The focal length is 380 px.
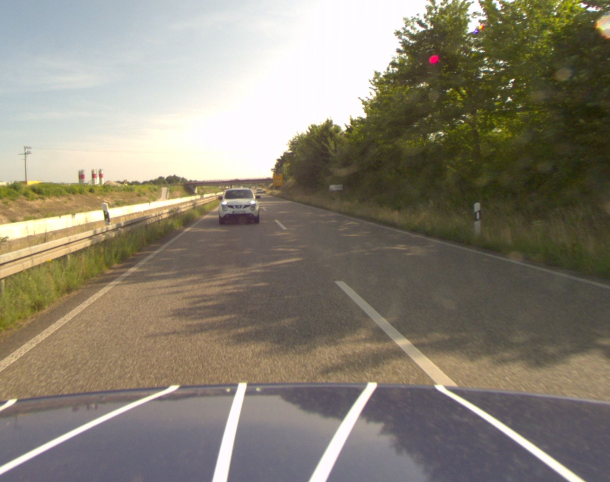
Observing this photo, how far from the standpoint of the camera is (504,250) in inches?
372

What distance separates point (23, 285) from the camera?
5.23 m

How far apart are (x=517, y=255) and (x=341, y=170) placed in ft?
97.7

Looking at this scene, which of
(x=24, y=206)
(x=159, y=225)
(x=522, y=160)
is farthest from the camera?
(x=24, y=206)

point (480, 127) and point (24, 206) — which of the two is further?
point (24, 206)

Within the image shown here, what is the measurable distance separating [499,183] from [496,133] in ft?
14.6

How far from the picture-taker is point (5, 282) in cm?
469

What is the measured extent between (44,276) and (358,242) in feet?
27.7

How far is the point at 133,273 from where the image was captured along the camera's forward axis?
297 inches

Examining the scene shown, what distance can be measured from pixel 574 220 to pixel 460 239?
329cm

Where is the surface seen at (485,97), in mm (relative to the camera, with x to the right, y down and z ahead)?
(7006, -5764, 16074)

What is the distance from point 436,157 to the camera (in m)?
21.7

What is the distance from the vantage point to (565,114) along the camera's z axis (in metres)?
11.3

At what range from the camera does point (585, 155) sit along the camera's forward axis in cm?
1107

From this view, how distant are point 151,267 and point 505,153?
1365 cm

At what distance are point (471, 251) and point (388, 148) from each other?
1764cm

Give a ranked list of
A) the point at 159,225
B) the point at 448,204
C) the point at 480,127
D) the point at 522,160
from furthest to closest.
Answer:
the point at 480,127
the point at 448,204
the point at 522,160
the point at 159,225

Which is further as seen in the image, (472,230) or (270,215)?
(270,215)

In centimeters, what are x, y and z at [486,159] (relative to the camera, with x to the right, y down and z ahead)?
(763, -361, 1780)

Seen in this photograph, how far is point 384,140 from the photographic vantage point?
2475 centimetres

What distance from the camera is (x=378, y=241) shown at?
1230cm

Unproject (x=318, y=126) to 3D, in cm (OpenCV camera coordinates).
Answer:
(156, -1622, 5376)

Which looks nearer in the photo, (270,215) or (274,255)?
(274,255)
